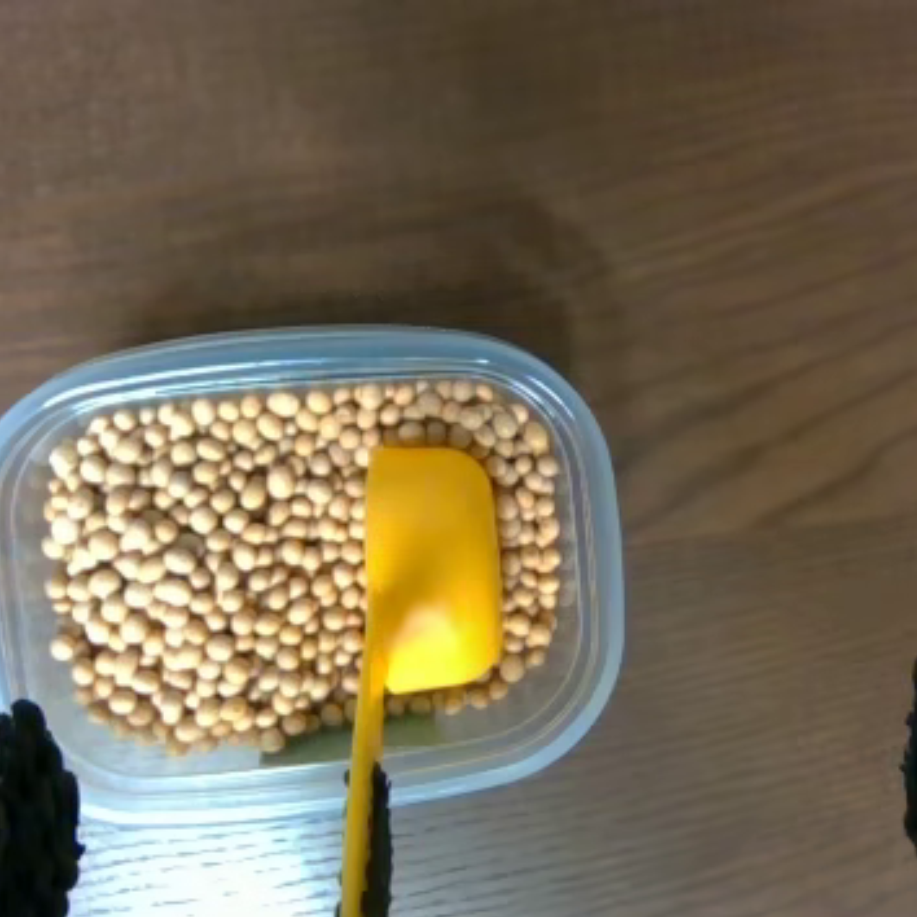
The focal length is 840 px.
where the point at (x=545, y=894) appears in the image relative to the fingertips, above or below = below
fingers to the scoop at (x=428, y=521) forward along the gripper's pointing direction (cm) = 11.4
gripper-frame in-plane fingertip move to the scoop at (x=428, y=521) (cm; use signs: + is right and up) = [-0.8, -3.0]
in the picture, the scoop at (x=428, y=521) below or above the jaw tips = above
